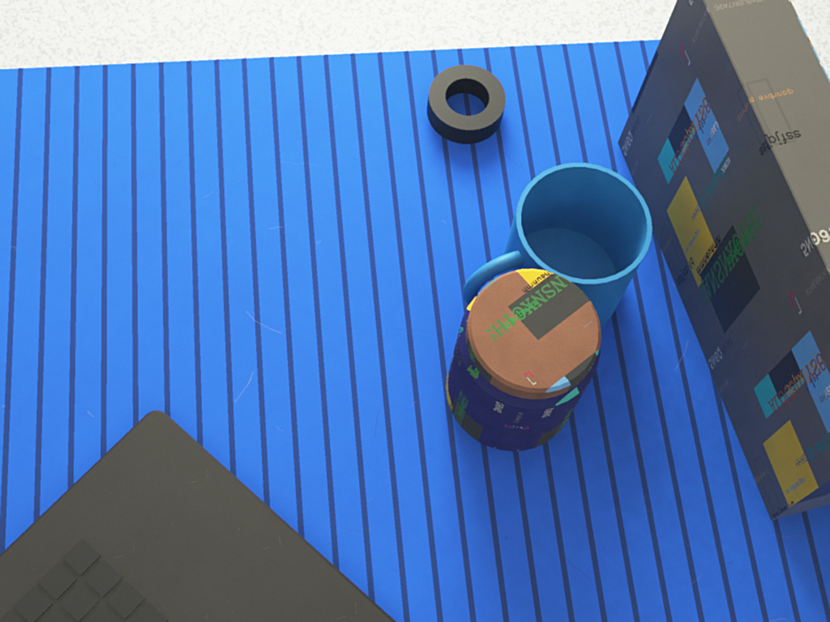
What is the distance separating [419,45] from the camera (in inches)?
66.19

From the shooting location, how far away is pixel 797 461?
695 mm

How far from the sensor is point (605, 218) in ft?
2.588

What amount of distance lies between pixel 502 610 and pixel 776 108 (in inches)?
13.25

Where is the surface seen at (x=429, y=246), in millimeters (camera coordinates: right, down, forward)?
(10, -45, 815)

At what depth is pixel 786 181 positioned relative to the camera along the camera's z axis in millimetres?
632

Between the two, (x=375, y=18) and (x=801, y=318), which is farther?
(x=375, y=18)

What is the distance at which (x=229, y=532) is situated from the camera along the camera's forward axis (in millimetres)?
715

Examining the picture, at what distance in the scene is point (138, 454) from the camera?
2.397ft

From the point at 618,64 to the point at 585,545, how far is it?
36.9 centimetres

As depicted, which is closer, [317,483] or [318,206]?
[317,483]

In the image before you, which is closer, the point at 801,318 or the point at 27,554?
the point at 801,318

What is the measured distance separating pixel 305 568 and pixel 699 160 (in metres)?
0.349

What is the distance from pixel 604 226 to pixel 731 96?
0.498 feet

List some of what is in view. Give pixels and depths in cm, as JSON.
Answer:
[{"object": "jar", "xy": [523, 359], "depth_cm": 66.7}, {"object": "mug", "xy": [576, 233], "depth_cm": 82.2}]

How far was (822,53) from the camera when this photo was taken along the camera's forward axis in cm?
172.1

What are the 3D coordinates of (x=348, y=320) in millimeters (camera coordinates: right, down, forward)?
(-44, 6, 789)

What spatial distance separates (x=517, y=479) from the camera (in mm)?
752
